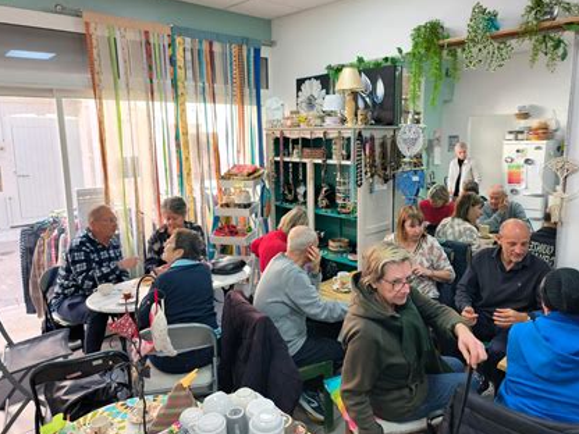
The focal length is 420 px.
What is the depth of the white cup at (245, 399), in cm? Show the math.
Edge pixels: (234, 405), (252, 389)
Physical span ~ 7.7 cm
Span in pixels = sqrt((252 - 234)**2 + (405 - 389)**2) = 24 px
Depth = focal length * physical span / span in pixels = 420 * 7.7 / 24 = 134.8 cm
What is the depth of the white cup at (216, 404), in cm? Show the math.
Edge pixels: (201, 403), (232, 403)
Physical span ~ 9.4 cm
Span in pixels = 232 - 201 = 31 px
Depth = focal length * physical span / span in pixels = 420 * 9.4 / 31 = 127.4 cm
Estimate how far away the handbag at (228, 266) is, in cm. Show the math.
Edge pixels: (211, 264), (246, 264)
Physical span ~ 27.4 cm
Span in pixels = 246 - 211 = 35 px
Depth = focal length * physical span / span in pixels = 420 * 27.4 / 35 = 328.8 cm
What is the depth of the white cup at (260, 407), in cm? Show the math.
Edge pixels: (245, 414), (274, 404)
Physical span ~ 9.2 cm
Span in pixels = sqrt((274 - 245)**2 + (414 - 404)**2) = 31 px
Depth = focal length * physical span / span in pixels = 420 * 9.2 / 31 = 124.6 cm
